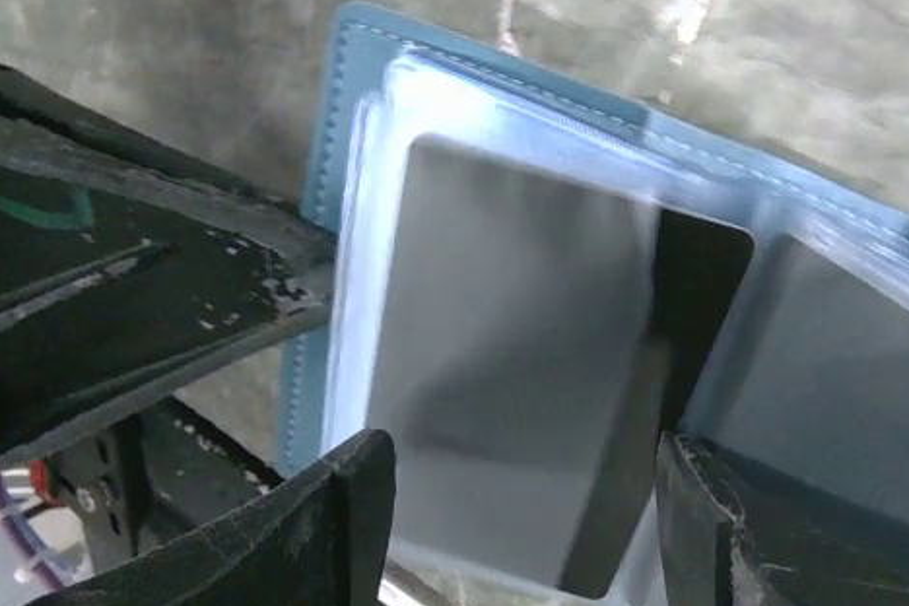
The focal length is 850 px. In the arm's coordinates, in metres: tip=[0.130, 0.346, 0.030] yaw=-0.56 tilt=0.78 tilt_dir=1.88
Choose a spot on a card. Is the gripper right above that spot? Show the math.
Card: at (515, 342)
Where the gripper would land: (524, 453)
Offset right in the image ≈ 0.000 m
Offset up in the image ≈ 0.021 m
Image right, in the arm's axes = (cos(yaw), sin(yaw)) = (cos(-0.56), sin(-0.56)) = (0.847, -0.531)
Image up, in the arm's axes = (-sin(yaw), cos(yaw)) = (0.531, 0.847)
Move = offset right × image right + offset up × image up = 0.000 × (0.847, -0.531) + 0.021 × (0.531, 0.847) = (0.011, 0.018) m
New position = tip + move = (0.130, 0.346) + (0.011, 0.018) = (0.141, 0.364) m
Length of the move = √(0.011² + 0.018²) = 0.021 m
Lined up (within 0.02 m)? 0.021 ≥ 0.02, so no
